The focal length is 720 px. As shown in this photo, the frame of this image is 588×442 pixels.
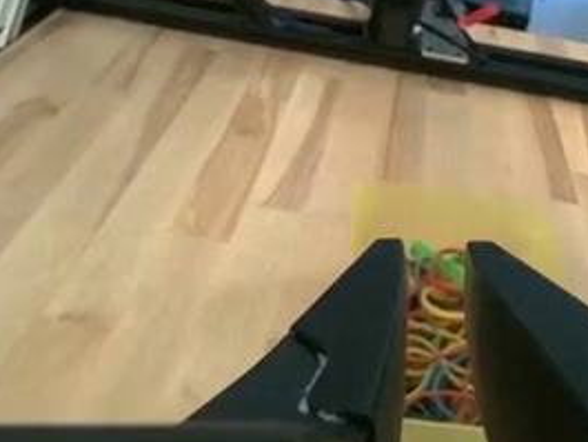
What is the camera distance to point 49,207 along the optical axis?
0.52 metres

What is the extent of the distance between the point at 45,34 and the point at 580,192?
53.8cm

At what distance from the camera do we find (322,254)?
507 mm

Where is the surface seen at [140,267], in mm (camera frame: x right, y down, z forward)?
(-96, 28, 482)

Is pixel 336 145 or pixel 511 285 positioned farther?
pixel 336 145

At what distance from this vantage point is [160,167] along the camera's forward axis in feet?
1.88

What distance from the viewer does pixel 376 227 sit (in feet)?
1.52

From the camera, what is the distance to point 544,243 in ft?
1.47

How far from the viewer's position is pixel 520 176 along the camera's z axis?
613 mm

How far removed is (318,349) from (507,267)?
3.4cm

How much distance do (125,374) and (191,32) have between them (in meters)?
0.47

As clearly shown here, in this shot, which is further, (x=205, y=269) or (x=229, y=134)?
(x=229, y=134)

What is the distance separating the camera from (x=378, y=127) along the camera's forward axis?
658 mm

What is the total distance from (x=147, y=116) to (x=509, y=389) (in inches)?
22.82

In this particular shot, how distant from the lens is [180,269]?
1.585 ft

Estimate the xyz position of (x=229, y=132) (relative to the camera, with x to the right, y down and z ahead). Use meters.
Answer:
(-0.053, -0.077, 0.624)

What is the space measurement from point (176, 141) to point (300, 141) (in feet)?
0.34

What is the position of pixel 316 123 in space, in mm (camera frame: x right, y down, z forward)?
(21, -89, 654)

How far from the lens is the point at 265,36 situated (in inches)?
30.38

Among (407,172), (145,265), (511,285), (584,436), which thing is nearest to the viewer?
(584,436)

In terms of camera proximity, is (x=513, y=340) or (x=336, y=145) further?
(x=336, y=145)

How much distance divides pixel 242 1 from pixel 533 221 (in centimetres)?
43.9

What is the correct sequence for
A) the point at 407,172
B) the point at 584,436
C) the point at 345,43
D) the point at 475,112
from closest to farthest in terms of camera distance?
the point at 584,436 < the point at 407,172 < the point at 475,112 < the point at 345,43
